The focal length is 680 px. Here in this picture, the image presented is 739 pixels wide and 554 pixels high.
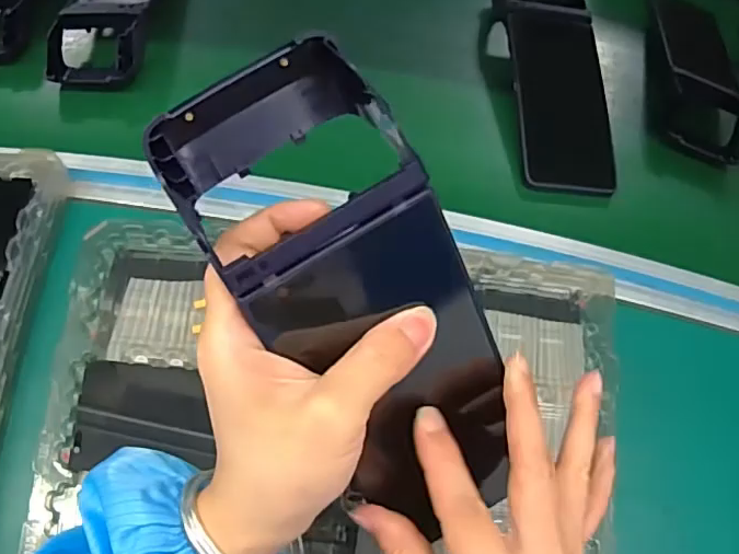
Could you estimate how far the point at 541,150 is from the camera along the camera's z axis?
0.512 meters

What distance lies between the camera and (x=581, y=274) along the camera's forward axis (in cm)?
47.3

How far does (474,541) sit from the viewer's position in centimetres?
23.7

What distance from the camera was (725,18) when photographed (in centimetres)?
65.3

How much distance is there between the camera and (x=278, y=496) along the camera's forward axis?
0.745 feet

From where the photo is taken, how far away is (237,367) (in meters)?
0.233

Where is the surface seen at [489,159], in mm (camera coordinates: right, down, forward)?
(94, -93, 518)

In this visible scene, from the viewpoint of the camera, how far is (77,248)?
0.449 metres

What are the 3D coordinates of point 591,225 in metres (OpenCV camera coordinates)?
(0.171, -0.043, 0.499)

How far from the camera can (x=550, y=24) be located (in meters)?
0.545

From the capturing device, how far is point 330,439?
22.4 cm
